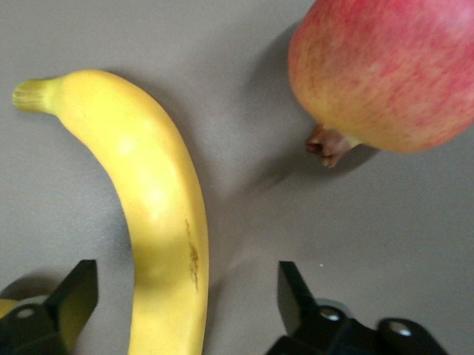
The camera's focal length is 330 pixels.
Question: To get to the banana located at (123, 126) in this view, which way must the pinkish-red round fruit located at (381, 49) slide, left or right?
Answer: left

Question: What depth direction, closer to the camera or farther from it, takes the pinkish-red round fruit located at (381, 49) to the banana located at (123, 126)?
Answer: farther

